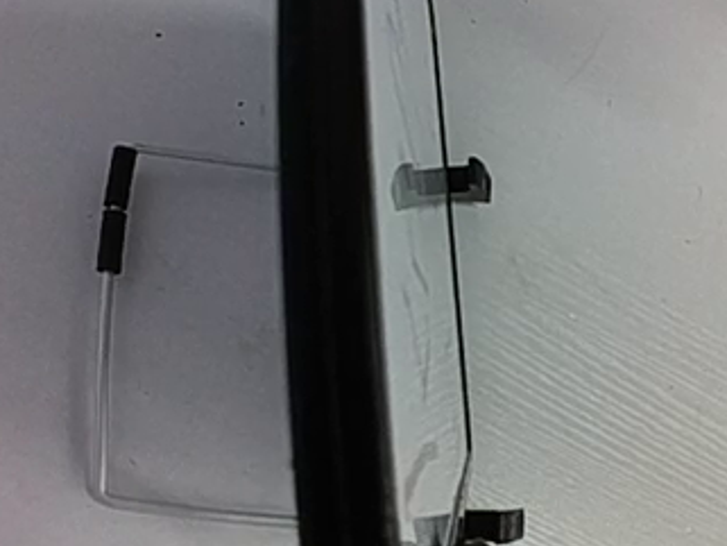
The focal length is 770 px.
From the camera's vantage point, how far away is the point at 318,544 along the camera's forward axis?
49 millimetres

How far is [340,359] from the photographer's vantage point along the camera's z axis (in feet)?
0.154

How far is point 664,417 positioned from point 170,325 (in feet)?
0.773

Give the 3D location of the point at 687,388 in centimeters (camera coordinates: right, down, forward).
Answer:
(16.2, 6.2, 36.5)

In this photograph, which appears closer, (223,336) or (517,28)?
(223,336)

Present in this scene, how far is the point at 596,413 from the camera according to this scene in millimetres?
349

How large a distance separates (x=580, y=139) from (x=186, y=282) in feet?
0.720

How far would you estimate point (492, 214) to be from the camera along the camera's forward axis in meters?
0.370

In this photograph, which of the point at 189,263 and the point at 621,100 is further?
the point at 621,100

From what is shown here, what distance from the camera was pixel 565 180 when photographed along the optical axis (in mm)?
386

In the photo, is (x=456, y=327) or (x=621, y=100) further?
(x=621, y=100)

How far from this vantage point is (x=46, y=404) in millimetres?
292

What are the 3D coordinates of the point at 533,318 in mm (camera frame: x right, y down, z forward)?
(80, 22, 357)

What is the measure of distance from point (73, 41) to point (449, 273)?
211 mm

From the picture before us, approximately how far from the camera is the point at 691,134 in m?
0.421

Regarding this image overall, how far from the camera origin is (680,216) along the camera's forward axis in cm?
39.9

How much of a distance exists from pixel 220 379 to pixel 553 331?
0.509 feet

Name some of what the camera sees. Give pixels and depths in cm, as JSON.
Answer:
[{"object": "black sleeve", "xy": [118, 216], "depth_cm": 31.9}]
